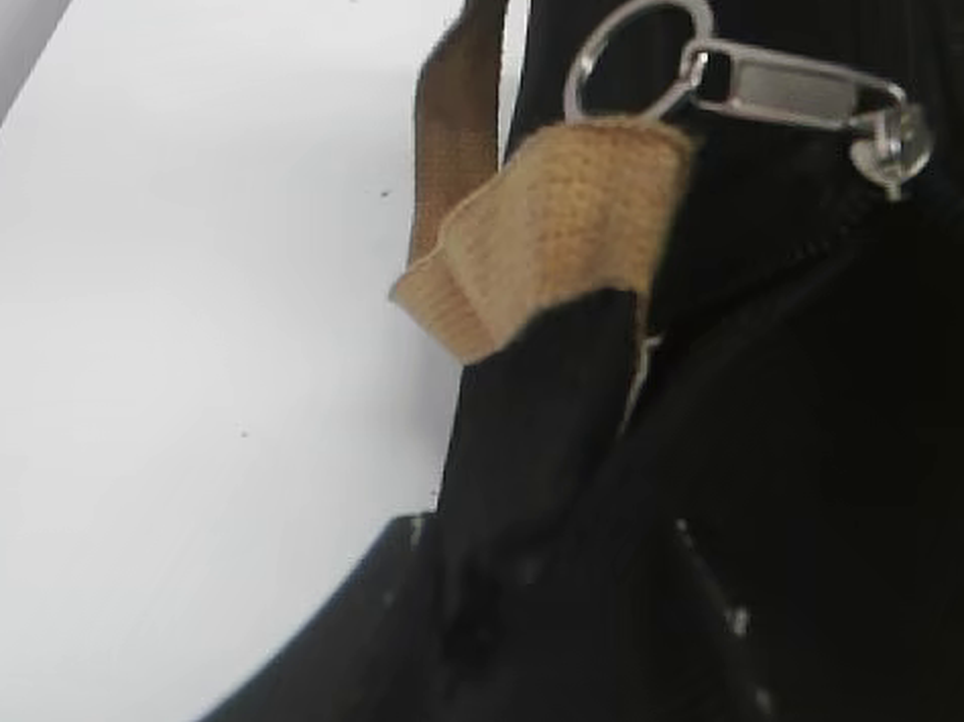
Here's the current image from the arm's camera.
1. If you want to line up with the bag seen at (714, 651), is it a left or a right move?
Right.
